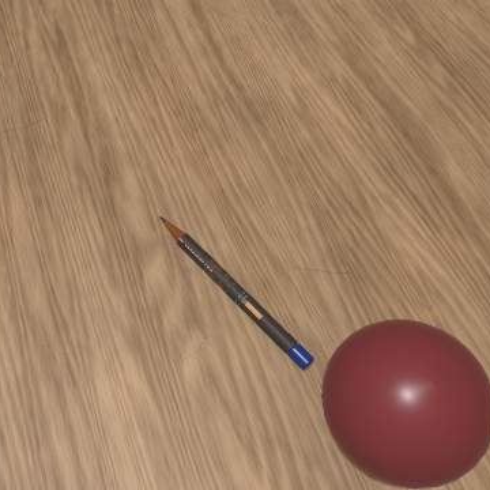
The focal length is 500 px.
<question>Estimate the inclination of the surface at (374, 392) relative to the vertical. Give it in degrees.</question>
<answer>53</answer>
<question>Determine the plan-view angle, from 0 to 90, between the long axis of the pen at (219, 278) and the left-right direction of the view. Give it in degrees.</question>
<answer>45</answer>
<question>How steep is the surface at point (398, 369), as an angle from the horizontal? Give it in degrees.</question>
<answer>23</answer>
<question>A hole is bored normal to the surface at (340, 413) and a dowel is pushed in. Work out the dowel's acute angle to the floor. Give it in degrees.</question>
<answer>20</answer>
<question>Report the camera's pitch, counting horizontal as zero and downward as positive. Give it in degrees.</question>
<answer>62</answer>
